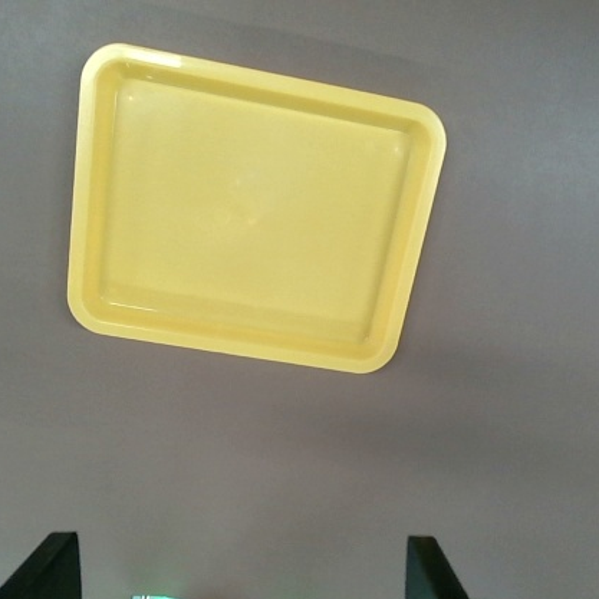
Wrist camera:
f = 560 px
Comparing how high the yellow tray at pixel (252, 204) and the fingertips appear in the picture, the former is higher.
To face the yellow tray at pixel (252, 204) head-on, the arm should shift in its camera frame up.
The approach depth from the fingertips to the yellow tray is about 0.406 m.
